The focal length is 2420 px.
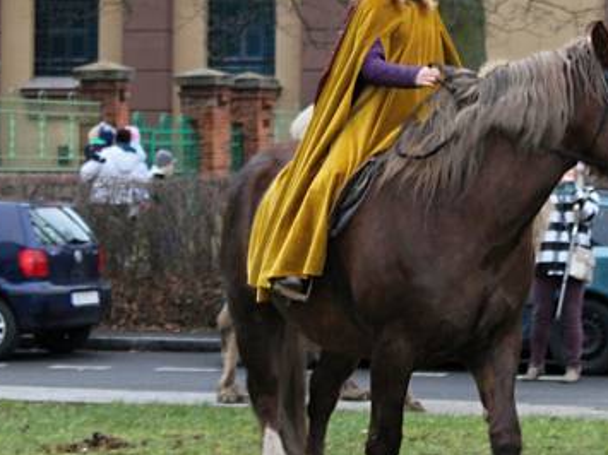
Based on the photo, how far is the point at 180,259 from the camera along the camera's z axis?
2914 centimetres

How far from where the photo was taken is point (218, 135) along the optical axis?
42.5m

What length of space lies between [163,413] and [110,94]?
2622cm

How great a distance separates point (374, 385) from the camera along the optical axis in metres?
10.3

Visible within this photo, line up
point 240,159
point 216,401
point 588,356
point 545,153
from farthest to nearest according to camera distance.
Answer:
point 240,159 > point 588,356 > point 216,401 > point 545,153

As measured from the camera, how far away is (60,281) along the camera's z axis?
25.6 m

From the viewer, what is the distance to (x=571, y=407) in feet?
60.5

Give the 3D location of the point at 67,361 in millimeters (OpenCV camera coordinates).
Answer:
(-2463, 1400, 25418)

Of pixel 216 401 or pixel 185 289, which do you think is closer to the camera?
pixel 216 401

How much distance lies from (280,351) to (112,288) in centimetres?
1765

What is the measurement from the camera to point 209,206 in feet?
94.4

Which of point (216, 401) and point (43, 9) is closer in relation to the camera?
point (216, 401)

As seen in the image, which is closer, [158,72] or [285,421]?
[285,421]

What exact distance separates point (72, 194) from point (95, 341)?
275 centimetres

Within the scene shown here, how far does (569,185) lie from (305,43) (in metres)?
25.2

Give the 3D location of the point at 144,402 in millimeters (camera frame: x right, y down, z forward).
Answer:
(-1187, 1309, 18178)

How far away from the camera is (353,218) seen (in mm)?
10401

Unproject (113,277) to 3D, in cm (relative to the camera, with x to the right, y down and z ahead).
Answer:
(-230, 61, 2939)

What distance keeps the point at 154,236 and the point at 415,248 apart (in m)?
19.1

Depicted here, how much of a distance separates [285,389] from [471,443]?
3.05m

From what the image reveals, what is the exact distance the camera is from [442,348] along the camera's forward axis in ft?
33.3

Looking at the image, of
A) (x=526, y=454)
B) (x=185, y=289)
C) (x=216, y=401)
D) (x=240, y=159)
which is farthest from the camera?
(x=240, y=159)

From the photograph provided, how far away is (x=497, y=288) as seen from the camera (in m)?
10.1
